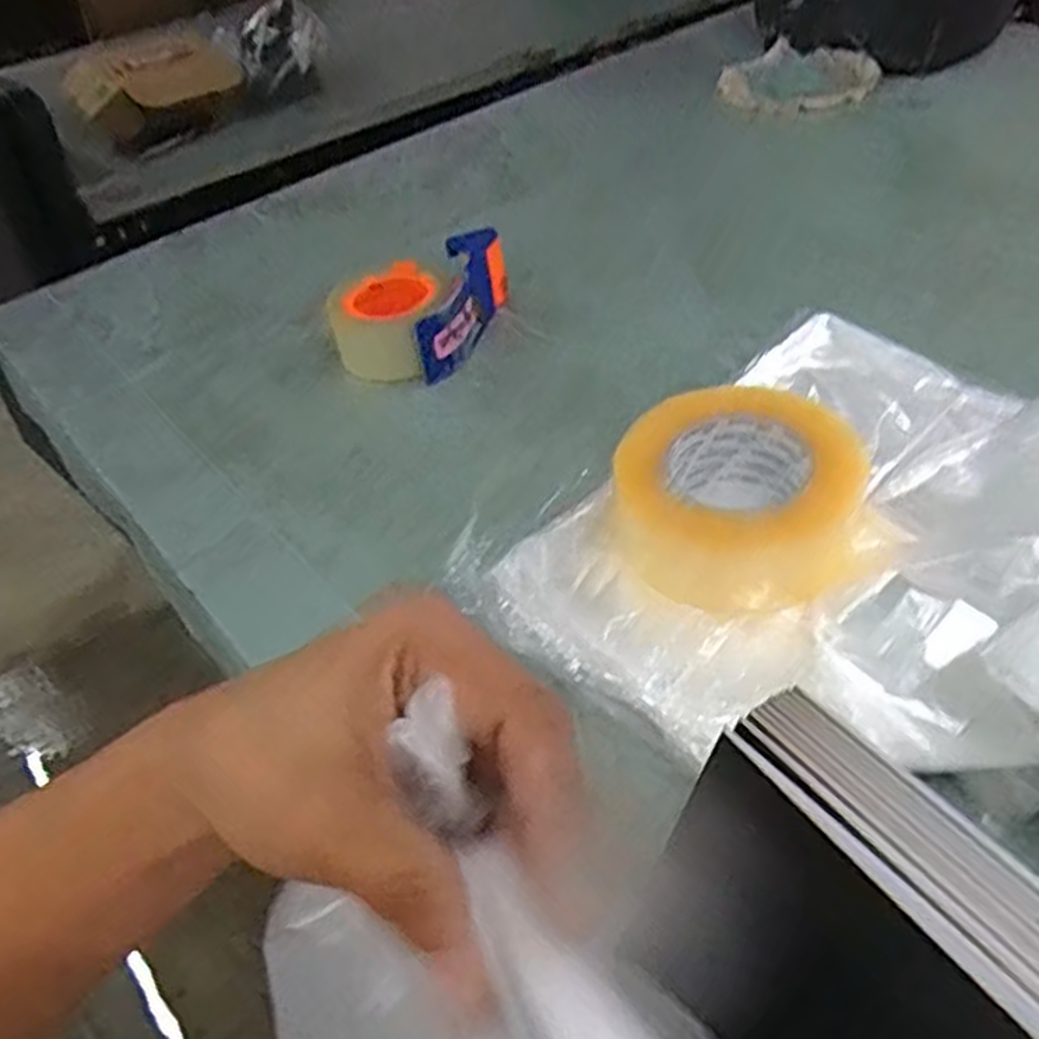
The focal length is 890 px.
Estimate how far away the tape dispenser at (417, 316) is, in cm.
72.6
